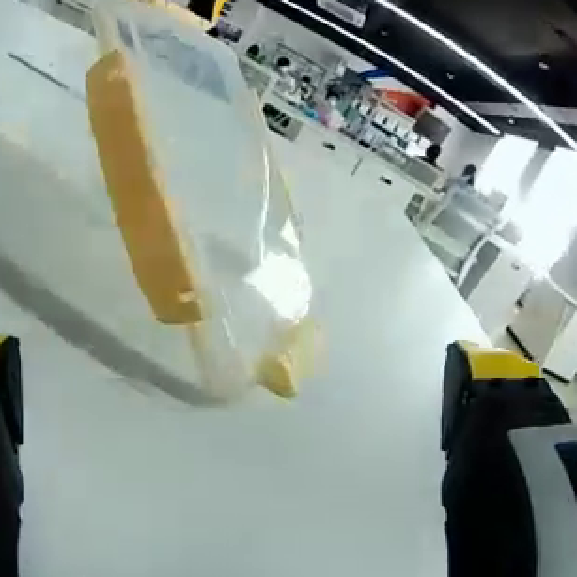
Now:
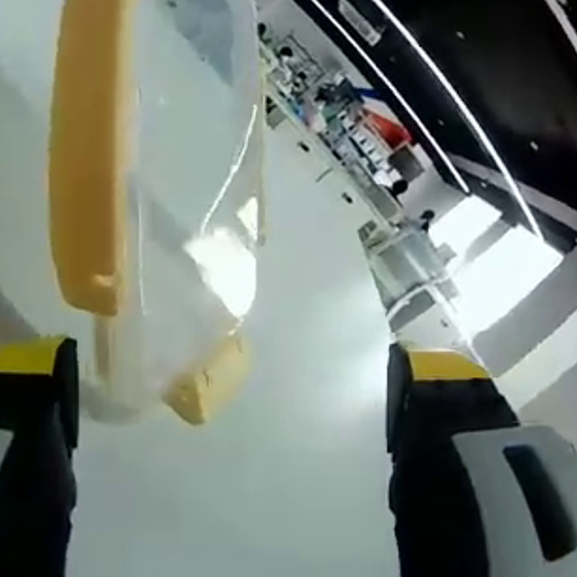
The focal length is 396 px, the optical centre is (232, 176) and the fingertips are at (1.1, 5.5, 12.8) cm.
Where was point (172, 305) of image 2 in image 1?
[245, 306]
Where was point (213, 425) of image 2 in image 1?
[304, 396]
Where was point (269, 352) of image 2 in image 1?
[347, 333]
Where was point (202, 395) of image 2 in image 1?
[290, 373]
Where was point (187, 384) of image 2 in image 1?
[274, 366]
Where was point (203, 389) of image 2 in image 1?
[290, 368]
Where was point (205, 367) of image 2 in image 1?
[286, 351]
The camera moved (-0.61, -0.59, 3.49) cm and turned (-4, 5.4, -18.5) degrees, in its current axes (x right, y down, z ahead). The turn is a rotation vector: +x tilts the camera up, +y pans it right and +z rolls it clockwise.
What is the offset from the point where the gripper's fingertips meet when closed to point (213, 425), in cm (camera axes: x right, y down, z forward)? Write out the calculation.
In image 1: (304, 396)
Lens distortion: noticeable, but triangulation still works here
With the camera's turn undone = (304, 396) rotated by (4, -5.4, 18.5) degrees = (199, 366)
Disparity in y = 366 − 425 = -59 px
Pixels from centre = 366 − 176 = 190 px
Depth = (focal length × move down − pixels from centre × move ahead) ÷ disparity = (396 × (-0.59) − 190 × 3.49) ÷ (-59) = (-233.64 − 663.1) ÷ (-59) = -896.74 ÷ (-59) = 15.2 cm
Right of the camera ≈ -0.8 cm
Down from the camera ≈ 11.2 cm
Offset = (right, down, depth) − fingertips = (-0.8, 11.2, 15.2) − (1.1, 5.5, 12.8) = (-1.9, 5.7, 2.4) cm
If I closed now, would that point be between the fingertips? no
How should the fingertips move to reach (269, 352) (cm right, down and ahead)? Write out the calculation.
In image 1: (347, 333)
Lens distortion: too large to triangulate
Depth by eye ≈ 23.4 cm
Right of the camera ≈ 2.4 cm
Down from the camera ≈ 11.2 cm
Offset = (right, down, depth) − fingertips = (2.4, 11.2, 23.4) − (1.1, 5.5, 12.8) = (1.3, 5.7, 10.6) cm
If I closed now, would that point be between the fingertips? no
